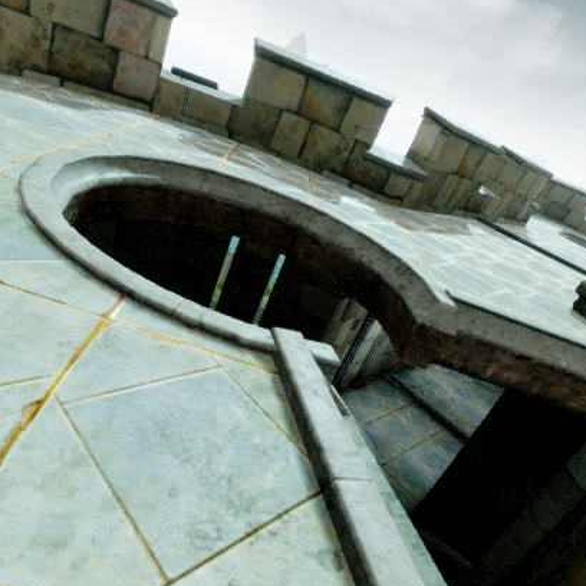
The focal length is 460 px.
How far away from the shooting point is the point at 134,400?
1.68 m

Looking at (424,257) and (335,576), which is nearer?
(335,576)

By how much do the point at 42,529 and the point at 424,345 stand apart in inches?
140

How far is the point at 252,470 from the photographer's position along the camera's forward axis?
5.26 feet

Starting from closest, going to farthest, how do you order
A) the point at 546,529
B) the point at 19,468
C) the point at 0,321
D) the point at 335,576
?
the point at 19,468
the point at 335,576
the point at 0,321
the point at 546,529

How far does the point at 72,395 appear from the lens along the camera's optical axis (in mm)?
1589

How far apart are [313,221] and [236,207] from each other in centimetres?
91

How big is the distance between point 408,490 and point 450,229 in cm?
485

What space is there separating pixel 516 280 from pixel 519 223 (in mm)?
7275

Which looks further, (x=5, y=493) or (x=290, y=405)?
(x=290, y=405)

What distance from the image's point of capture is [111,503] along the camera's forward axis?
1.29 metres

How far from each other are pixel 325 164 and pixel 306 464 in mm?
6710

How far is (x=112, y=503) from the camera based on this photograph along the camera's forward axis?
4.23 feet

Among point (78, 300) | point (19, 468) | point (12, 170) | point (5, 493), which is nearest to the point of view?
point (5, 493)

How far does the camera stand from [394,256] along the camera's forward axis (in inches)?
191

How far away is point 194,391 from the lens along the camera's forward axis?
1.86m

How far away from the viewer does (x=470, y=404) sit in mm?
12548

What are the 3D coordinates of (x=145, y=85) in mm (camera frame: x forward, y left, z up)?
(6923, 2204, 3071)

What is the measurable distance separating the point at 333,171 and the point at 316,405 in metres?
6.44

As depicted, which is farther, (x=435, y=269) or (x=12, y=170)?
(x=435, y=269)

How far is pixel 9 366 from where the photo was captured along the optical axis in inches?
62.7

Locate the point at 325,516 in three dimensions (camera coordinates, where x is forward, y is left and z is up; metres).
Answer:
(1.55, -0.11, -0.77)

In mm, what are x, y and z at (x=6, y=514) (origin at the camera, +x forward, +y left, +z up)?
(1146, 752, -583)
